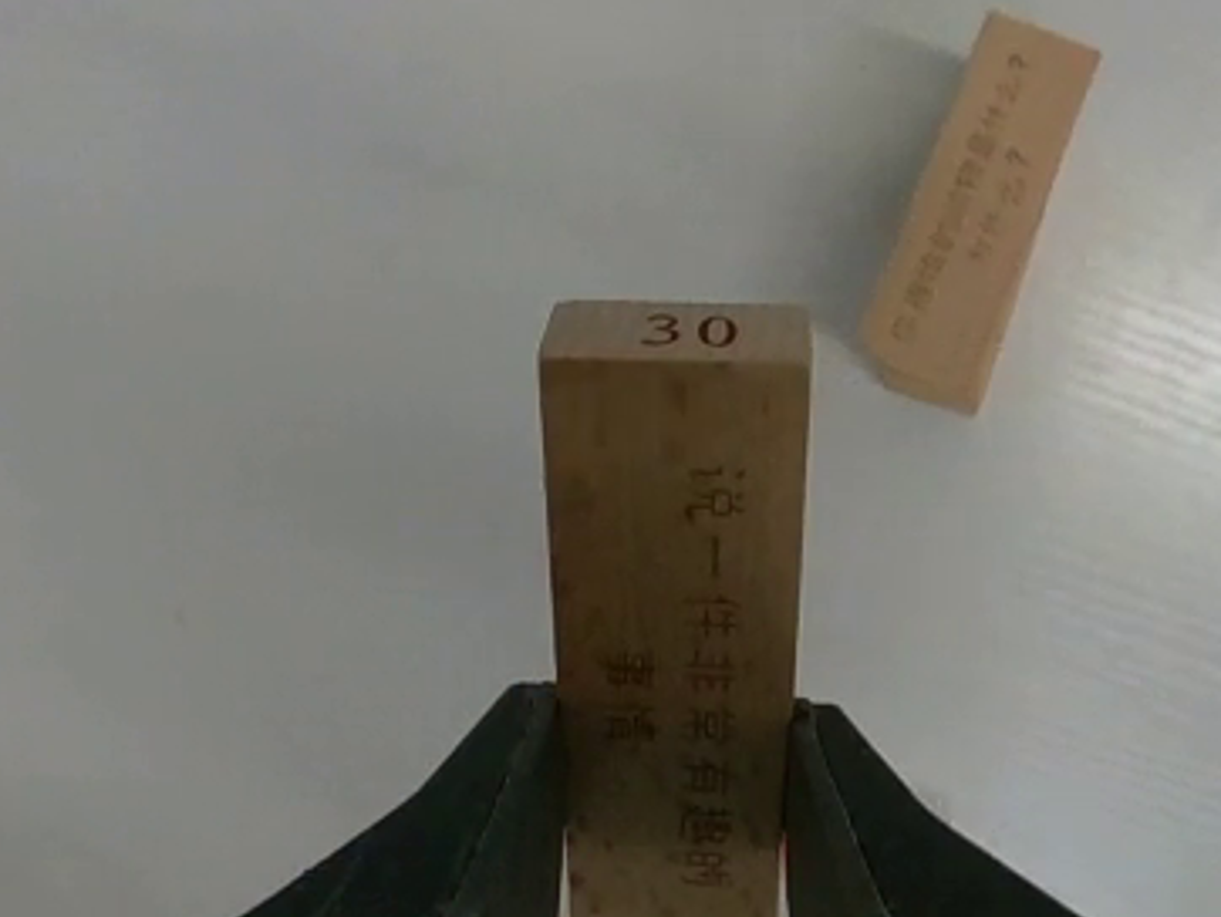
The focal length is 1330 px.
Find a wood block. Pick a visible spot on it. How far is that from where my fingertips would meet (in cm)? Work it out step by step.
Where the fingertips would meet: at (667, 718), depth ~ 14.9 cm
Wood block: at (672, 399), depth ~ 11.4 cm
Forward = object depth - fingertip depth = 11.4 - 14.9 = -3.5 cm
Right of the fingertips ~ 0.1 cm
Down from the fingertips ~ -3.2 cm
Straight-line distance = sqrt(forward**2 + right**2 + down**2) = sqrt((-3.5)**2 + 0.1**2 + (-3.2)**2) = 4.7 cm
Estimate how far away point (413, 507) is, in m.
0.394
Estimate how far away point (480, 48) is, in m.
0.367
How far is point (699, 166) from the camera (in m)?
0.359
